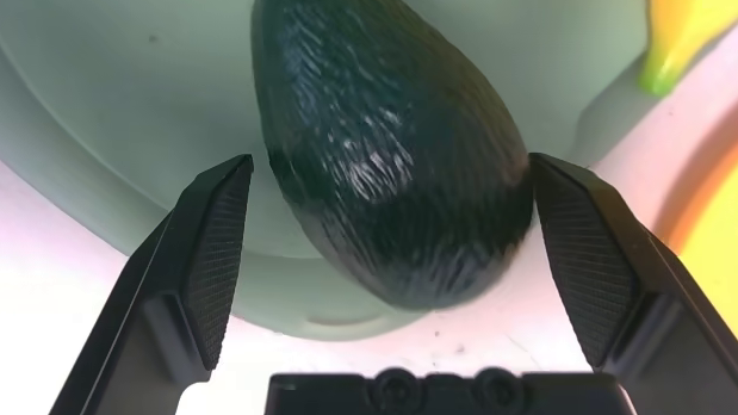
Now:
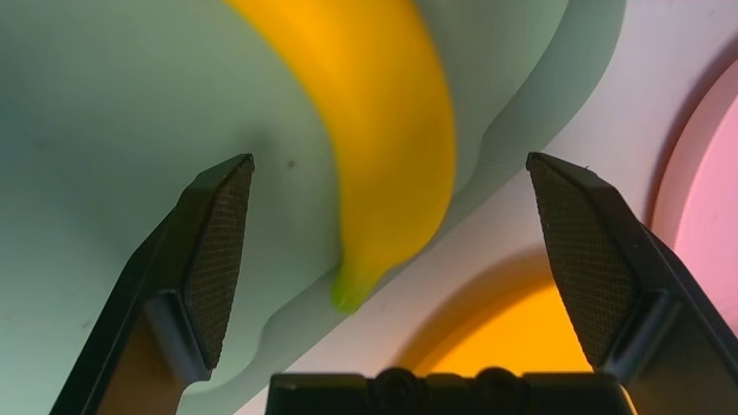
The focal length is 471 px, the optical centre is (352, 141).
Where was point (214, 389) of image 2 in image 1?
hidden
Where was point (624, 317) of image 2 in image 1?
on the gripper
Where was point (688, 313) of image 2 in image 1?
on the gripper
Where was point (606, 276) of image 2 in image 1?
on the gripper
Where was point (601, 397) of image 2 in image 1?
on the gripper
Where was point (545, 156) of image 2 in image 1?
on the gripper
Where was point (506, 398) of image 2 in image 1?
on the gripper
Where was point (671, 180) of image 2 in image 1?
out of view
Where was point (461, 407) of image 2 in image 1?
on the gripper
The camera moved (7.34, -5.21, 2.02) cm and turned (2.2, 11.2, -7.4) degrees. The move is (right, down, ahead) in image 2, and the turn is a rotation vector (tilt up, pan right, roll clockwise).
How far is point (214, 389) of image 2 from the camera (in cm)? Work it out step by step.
Same point in image 1: hidden, so can't triangulate
Depth ~ 15.4 cm
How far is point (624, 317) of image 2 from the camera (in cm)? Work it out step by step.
Same point in image 1: it moves with the camera, so can't triangulate
Depth ~ 8.0 cm
